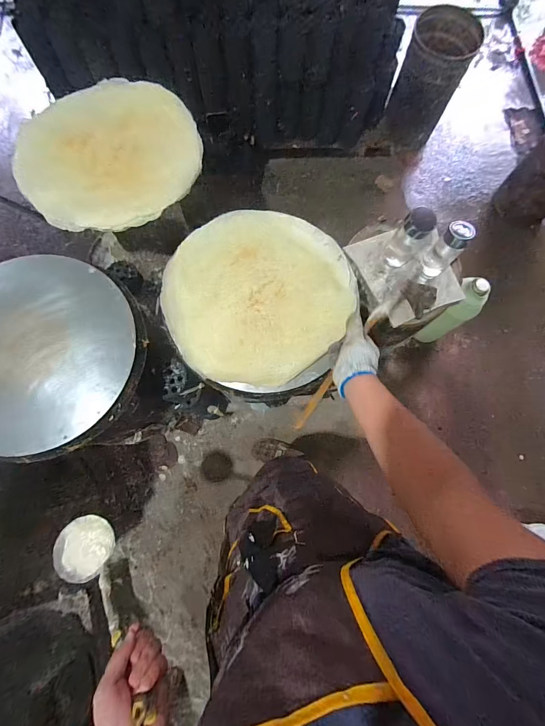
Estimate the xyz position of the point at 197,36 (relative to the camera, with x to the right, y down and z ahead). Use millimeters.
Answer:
(-301, -1313, 1320)

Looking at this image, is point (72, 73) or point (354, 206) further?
point (354, 206)

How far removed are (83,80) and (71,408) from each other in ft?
5.118

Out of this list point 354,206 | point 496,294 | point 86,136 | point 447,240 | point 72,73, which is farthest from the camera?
point 354,206

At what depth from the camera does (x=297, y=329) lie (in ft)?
2.117

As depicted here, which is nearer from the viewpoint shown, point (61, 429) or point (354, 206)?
point (61, 429)

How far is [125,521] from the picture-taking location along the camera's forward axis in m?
1.279

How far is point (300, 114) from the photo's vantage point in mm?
1534

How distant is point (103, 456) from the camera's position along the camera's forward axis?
1240 millimetres

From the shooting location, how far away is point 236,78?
4.549 feet

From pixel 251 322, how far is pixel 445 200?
5.492ft

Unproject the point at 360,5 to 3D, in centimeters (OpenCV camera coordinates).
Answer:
(33.7, -137.0, 125.5)

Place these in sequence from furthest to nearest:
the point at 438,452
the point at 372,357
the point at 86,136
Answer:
the point at 86,136 > the point at 372,357 > the point at 438,452

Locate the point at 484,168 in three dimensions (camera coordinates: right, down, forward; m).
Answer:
(1.176, -1.081, 1.819)

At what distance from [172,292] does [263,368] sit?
23.4 cm

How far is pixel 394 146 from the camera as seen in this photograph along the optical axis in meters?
1.766

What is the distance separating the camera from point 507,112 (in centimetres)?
194.9

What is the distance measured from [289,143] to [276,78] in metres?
0.282

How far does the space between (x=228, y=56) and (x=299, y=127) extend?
414mm

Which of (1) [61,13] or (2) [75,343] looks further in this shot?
(1) [61,13]

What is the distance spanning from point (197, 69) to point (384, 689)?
192.4 centimetres

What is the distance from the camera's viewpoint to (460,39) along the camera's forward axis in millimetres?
1477

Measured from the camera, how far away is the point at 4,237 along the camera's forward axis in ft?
5.407
